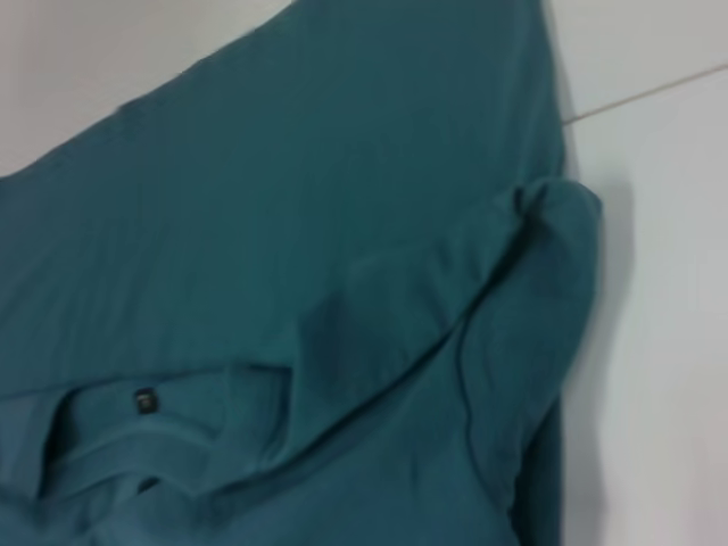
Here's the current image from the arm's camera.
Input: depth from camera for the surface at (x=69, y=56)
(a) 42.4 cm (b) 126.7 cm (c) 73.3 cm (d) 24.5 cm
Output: (c)
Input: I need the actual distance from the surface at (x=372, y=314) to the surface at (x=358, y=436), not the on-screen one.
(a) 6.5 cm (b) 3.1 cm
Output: (a)
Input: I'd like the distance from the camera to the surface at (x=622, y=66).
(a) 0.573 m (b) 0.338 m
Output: (b)
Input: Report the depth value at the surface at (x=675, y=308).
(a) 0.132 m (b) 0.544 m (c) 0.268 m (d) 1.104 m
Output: (c)
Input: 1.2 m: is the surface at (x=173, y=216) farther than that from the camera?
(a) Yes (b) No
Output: (b)
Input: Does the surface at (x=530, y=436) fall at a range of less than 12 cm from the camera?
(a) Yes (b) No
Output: (b)
